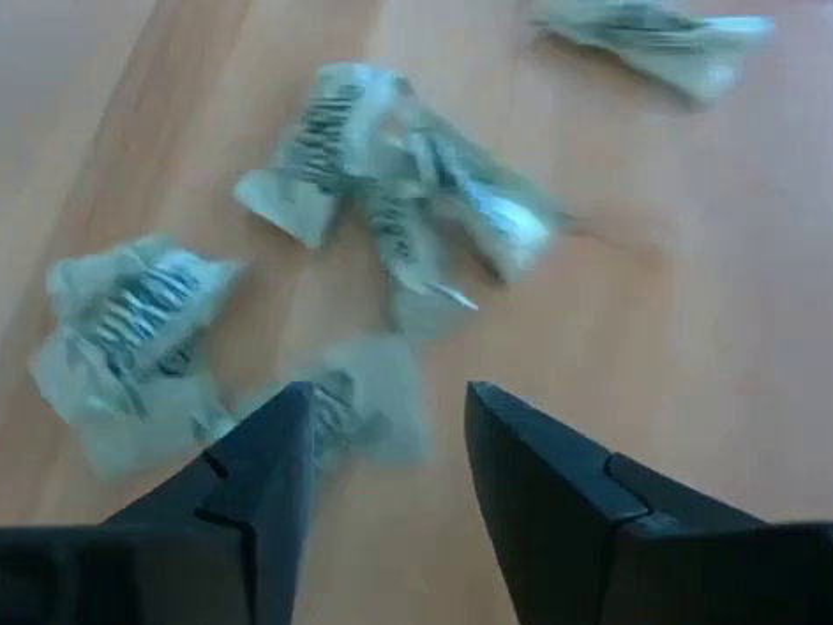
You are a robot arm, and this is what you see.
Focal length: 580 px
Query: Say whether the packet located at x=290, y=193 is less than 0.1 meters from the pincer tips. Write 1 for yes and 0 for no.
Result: 1
